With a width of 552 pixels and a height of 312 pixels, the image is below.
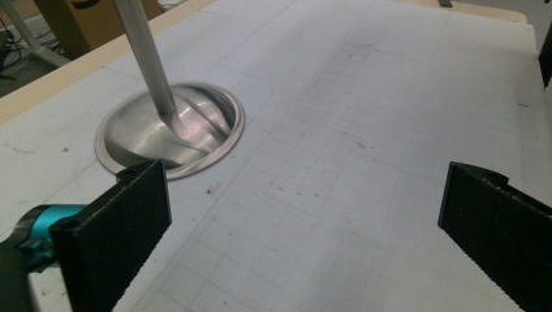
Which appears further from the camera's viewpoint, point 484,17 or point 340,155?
point 484,17

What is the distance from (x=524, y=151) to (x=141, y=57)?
0.36 m

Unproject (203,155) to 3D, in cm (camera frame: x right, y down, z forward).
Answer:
(-6.6, 0.0, 26.2)

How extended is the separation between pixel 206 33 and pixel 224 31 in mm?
29

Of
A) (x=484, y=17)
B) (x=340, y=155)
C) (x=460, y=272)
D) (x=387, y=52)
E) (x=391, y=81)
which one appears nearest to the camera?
(x=460, y=272)

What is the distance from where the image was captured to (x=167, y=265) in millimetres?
193

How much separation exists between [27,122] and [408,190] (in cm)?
38.4

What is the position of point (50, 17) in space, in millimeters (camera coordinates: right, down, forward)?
(-1186, -729, 1477)

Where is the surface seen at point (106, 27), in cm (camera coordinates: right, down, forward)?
(-90.2, -68.3, 149.5)

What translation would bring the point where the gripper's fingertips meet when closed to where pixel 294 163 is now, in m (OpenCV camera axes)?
(0.008, 0.001, 0.147)

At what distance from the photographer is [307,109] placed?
1.035 ft

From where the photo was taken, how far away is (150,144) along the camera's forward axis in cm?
27.0

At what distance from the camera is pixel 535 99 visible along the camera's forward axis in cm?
32.6

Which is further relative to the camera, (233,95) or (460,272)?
(233,95)

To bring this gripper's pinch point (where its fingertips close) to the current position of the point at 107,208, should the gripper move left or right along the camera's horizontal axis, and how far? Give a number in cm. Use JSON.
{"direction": "left", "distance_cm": 4.9}

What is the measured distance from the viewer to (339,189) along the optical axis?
23.8 cm

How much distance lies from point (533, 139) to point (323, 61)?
24.9cm

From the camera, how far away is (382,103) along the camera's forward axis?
32.4 centimetres

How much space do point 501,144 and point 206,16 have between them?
1.575ft

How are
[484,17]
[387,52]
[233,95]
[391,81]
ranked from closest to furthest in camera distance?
[233,95] < [391,81] < [387,52] < [484,17]

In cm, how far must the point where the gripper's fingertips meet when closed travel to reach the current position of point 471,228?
5.9

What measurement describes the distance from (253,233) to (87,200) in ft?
0.46

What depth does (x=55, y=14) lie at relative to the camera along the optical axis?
56.61 inches

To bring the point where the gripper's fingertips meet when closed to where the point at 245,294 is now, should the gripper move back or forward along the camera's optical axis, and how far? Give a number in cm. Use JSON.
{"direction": "forward", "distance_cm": 6.8}

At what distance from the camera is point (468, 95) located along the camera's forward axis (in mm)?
332

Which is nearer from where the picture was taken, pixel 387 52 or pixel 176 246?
pixel 176 246

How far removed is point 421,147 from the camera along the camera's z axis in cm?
27.3
